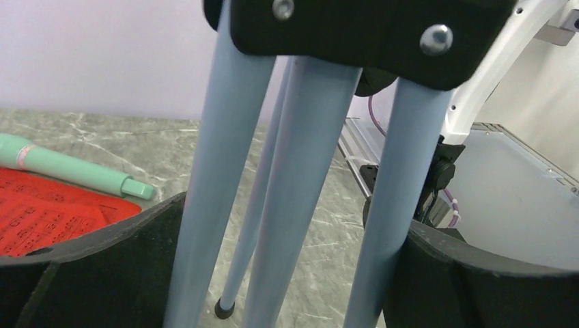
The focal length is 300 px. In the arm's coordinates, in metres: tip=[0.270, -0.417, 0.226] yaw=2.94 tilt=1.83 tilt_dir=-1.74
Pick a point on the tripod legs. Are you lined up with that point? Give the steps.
Tripod legs: at (300, 191)
Going straight down, the gripper lands: below the image
Error right in the image ~ 0.005 m
Error up in the image ~ -0.045 m (measured in the arm's xy plane; from this camera angle, the point appears above the landing spot)
Image right, in the arm's axes = (cos(yaw), sin(yaw)) = (cos(2.94), sin(2.94)) = (-0.980, 0.200)
Image up, in the arm's axes = (-sin(yaw), cos(yaw)) = (-0.200, -0.980)
Move = error right * image right + error up * image up = 0.005 * (-0.980, 0.200) + (-0.045) * (-0.200, -0.980) = (0.004, 0.045) m
Target = tip + move = (0.270, -0.417) + (0.004, 0.045) = (0.274, -0.372) m
Distance to move = sqrt(0.004**2 + 0.045**2) = 0.045 m
Lined up (within 0.02 m)? 0.045 >= 0.02, so no
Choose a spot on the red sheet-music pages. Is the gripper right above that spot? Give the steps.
Red sheet-music pages: at (48, 219)
Going straight down, the gripper lands: below the image
Error right in the image ~ -0.259 m
Error up in the image ~ 0.131 m
Image right, in the arm's axes = (cos(yaw), sin(yaw)) = (cos(2.94), sin(2.94)) = (-0.980, 0.200)
Image up, in the arm's axes = (-sin(yaw), cos(yaw)) = (-0.200, -0.980)
Move = error right * image right + error up * image up = -0.259 * (-0.980, 0.200) + 0.131 * (-0.200, -0.980) = (0.228, -0.180) m
Target = tip + move = (0.270, -0.417) + (0.228, -0.180) = (0.498, -0.597) m
Distance to move = sqrt(0.228**2 + (-0.180)**2) = 0.290 m
Lined up (within 0.02 m)? 0.290 >= 0.02, so no
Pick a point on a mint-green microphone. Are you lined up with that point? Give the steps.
Mint-green microphone: at (68, 170)
Going straight down, the gripper lands: below the image
Error right in the image ~ -0.267 m
Error up in the image ~ 0.194 m
Image right, in the arm's axes = (cos(yaw), sin(yaw)) = (cos(2.94), sin(2.94)) = (-0.980, 0.200)
Image up, in the arm's axes = (-sin(yaw), cos(yaw)) = (-0.200, -0.980)
Move = error right * image right + error up * image up = -0.267 * (-0.980, 0.200) + 0.194 * (-0.200, -0.980) = (0.223, -0.244) m
Target = tip + move = (0.270, -0.417) + (0.223, -0.244) = (0.493, -0.661) m
Distance to move = sqrt(0.223**2 + (-0.244)**2) = 0.331 m
Lined up (within 0.02 m)? 0.331 >= 0.02, so no
